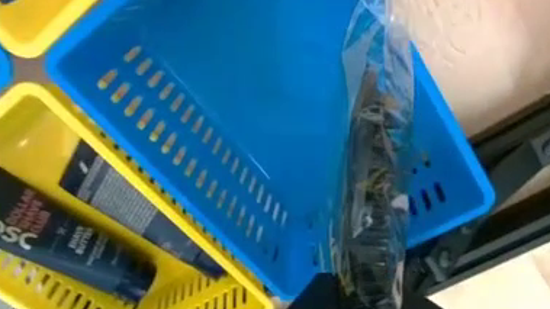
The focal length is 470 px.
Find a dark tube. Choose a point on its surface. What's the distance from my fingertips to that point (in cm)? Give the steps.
Where the fingertips would meet: pixel (352, 293), depth ≈ 10.9 cm
Dark tube: pixel (7, 216), depth ≈ 24.2 cm
Forward = object depth − fingertip depth = 24.2 − 10.9 = 13.3 cm
Right of the fingertips ≈ -16.5 cm
Down from the fingertips ≈ -1.7 cm
Distance = √(forward² + right² + down²) = √(13.3² + (-16.5)² + (-1.7)²) = 21.3 cm
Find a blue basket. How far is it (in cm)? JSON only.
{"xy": [198, 61], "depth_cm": 22.2}
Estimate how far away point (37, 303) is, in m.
0.249
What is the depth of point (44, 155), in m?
0.251
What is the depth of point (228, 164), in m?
0.237
